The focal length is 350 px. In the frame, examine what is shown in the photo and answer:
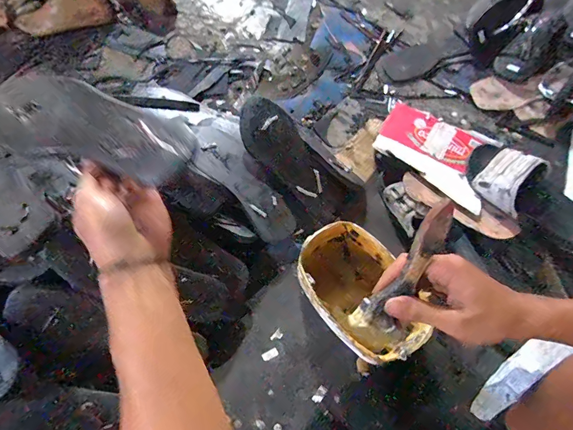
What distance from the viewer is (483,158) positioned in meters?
0.695

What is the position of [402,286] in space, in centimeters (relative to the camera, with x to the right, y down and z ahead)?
(10.8, 6.7, 33.0)

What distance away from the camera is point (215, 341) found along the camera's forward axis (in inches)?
20.45

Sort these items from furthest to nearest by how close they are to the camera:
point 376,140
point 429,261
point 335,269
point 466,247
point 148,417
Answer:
point 376,140 → point 466,247 → point 335,269 → point 429,261 → point 148,417

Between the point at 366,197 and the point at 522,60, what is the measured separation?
56.5cm

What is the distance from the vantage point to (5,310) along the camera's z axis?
0.406 m

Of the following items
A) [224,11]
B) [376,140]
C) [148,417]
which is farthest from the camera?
[224,11]

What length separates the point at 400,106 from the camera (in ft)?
2.441

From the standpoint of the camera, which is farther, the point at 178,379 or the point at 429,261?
the point at 429,261

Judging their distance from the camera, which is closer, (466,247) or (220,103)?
(466,247)

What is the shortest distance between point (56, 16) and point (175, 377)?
0.926 meters

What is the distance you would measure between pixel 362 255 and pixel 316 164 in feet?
0.588

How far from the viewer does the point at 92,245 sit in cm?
28.1

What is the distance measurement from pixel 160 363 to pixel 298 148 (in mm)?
429

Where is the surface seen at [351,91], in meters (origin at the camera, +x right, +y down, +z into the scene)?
(0.142, -0.271, 0.773)

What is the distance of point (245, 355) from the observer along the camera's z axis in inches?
20.61

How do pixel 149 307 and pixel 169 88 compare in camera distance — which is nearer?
pixel 149 307

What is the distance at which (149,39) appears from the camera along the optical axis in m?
0.837

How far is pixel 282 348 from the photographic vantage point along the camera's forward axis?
21.09 inches

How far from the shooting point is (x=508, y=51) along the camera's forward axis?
823 millimetres

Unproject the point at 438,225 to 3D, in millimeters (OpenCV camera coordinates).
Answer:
(138, 10, 319)

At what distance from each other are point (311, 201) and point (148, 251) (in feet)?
1.196

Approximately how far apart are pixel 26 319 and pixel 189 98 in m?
0.493
